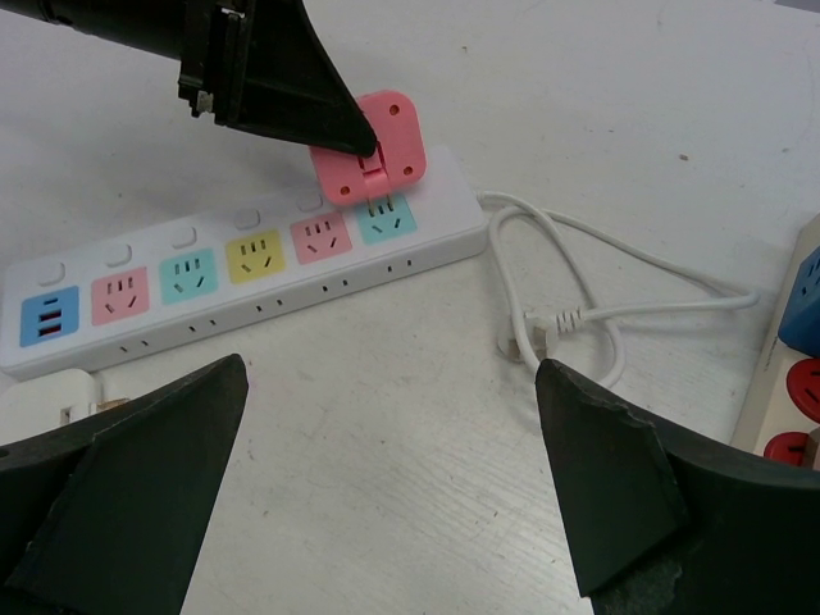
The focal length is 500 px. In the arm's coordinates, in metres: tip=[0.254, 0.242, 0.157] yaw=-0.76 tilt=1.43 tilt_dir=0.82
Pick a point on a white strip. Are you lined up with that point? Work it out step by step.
White strip: pixel (256, 276)
Spot straight below the gripper: (419, 480)
Gap right in the image ≈ -0.096 m
Gap up in the image ≈ 0.114 m
Image right, in the arm's axes = (cos(yaw), sin(yaw)) = (cos(-0.76), sin(-0.76)) = (0.725, -0.689)
Image up, in the arm's axes = (-sin(yaw), cos(yaw)) = (0.689, 0.725)
Move = gap right · image right + gap up · image up = -0.096 · (0.725, -0.689) + 0.114 · (0.689, 0.725) = (0.009, 0.149) m
Goal = tip + move = (0.254, 0.242) + (0.009, 0.149) = (0.263, 0.391) m
Length of the move = √(0.009² + 0.149²) = 0.149 m
Lined up (within 0.02 m)? 0.149 ≥ 0.02, so no
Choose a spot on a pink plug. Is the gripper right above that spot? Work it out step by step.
Pink plug: pixel (372, 160)
Spot straight below the gripper: (419, 480)
Gap right in the image ≈ -0.022 m
Gap up in the image ≈ 0.165 m
Image right, in the arm's axes = (cos(yaw), sin(yaw)) = (cos(-0.76), sin(-0.76)) = (0.725, -0.689)
Image up, in the arm's axes = (-sin(yaw), cos(yaw)) = (0.689, 0.725)
Move = gap right · image right + gap up · image up = -0.022 · (0.725, -0.689) + 0.165 · (0.689, 0.725) = (0.098, 0.135) m
Goal = tip + move = (0.254, 0.242) + (0.098, 0.135) = (0.352, 0.377) m
Length of the move = √(0.098² + 0.135²) = 0.167 m
Lined up (within 0.02 m)? 0.167 ≥ 0.02, so no
